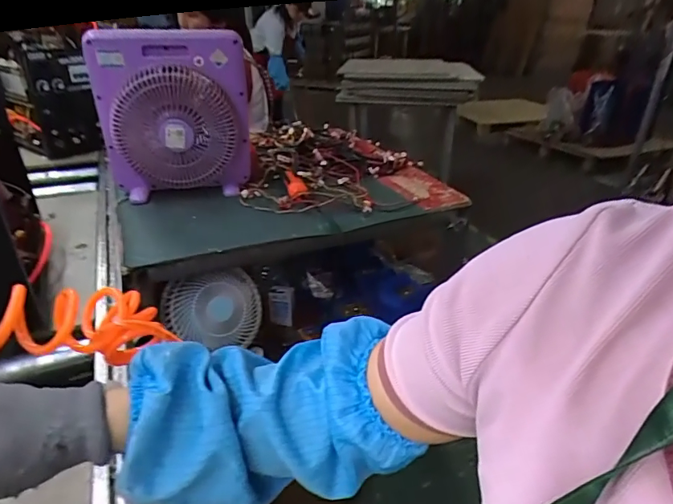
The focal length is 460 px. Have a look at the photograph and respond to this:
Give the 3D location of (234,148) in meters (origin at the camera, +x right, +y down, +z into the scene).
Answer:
(-0.227, -0.231, 1.028)

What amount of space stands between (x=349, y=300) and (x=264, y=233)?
47.5 centimetres

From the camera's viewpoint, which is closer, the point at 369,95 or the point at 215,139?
the point at 215,139

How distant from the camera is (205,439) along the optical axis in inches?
11.94

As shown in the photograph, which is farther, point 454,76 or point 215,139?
point 454,76

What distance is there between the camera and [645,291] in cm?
19.1

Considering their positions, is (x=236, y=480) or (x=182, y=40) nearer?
(x=236, y=480)

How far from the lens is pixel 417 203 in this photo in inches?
40.79

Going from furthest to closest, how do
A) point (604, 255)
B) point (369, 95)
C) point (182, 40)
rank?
point (369, 95) → point (182, 40) → point (604, 255)

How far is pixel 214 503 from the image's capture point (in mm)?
331

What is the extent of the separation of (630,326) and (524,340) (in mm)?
44

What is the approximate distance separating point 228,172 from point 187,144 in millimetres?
118

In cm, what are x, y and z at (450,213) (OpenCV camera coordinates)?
(25.9, -8.8, 104.2)

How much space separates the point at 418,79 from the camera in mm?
2166

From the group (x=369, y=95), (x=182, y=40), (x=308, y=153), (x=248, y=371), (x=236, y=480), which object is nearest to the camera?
(x=236, y=480)

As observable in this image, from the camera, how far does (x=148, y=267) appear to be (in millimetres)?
803

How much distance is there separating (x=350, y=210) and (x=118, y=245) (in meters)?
0.458

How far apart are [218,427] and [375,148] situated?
1.131 meters

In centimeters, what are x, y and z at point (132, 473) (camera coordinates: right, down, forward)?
(-12.6, 13.7, 28.4)

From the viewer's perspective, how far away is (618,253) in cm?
20.3

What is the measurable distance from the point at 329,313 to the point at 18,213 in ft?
2.427

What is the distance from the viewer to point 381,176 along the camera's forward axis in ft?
3.873

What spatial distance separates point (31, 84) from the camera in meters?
1.262
